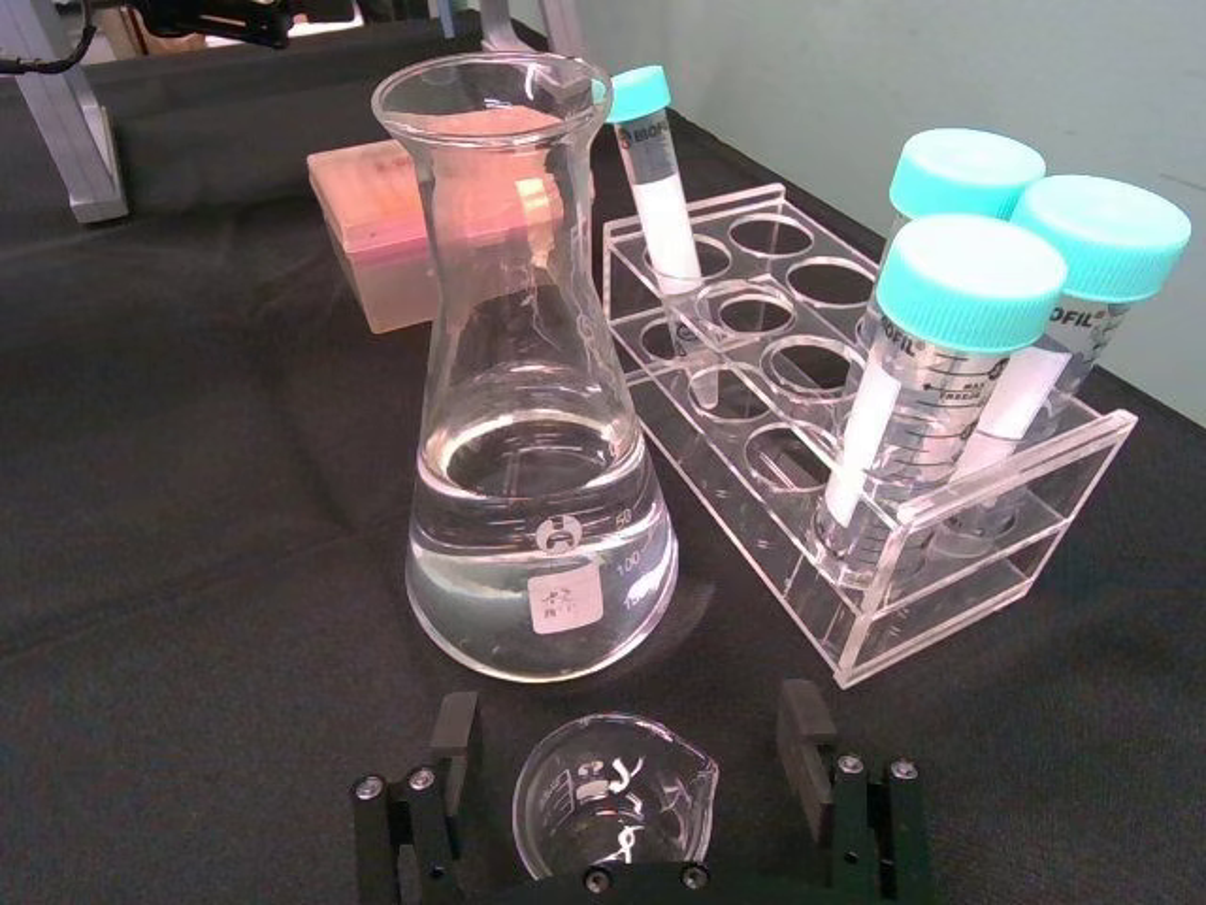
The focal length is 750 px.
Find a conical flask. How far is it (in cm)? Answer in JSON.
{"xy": [541, 551], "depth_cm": 18.6}
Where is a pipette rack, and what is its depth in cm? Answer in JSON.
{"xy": [773, 349], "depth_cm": 21.9}
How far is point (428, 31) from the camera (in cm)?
67.6
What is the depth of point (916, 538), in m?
0.189
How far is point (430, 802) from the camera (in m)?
0.126
